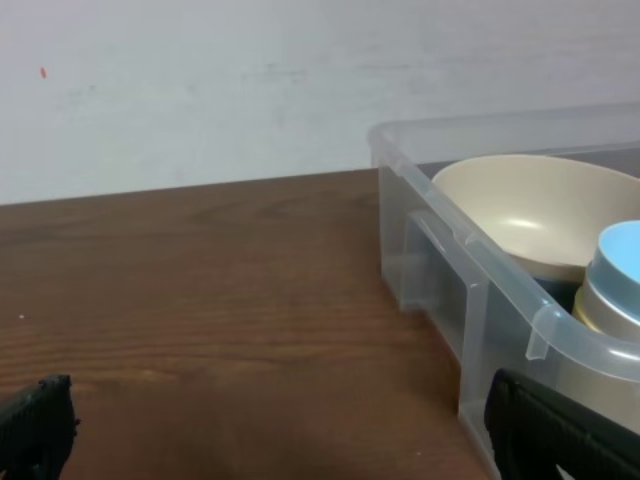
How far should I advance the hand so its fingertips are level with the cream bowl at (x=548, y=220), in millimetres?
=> 273mm
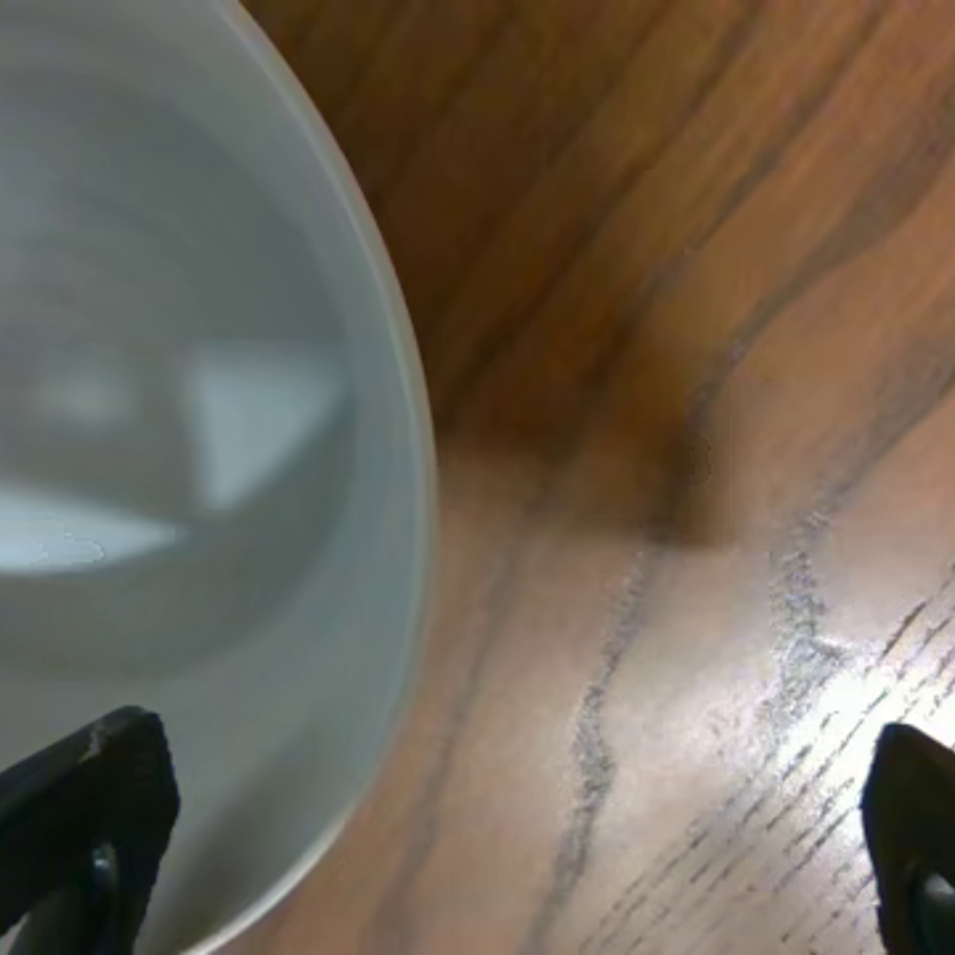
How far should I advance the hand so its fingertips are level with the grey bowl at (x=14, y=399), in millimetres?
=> 44mm
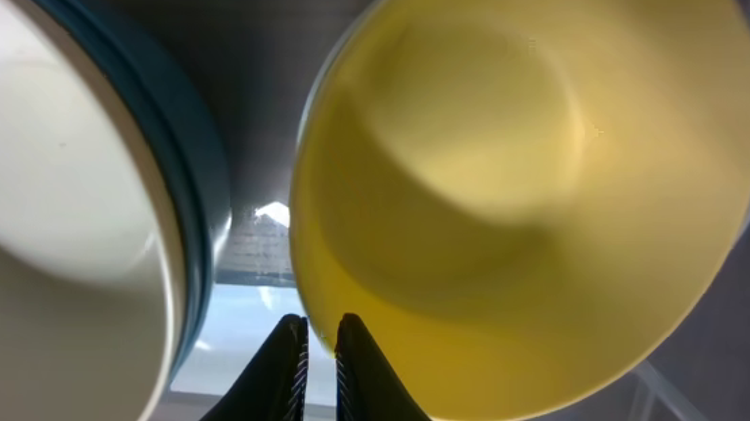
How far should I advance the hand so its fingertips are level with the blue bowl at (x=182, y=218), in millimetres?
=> 26mm
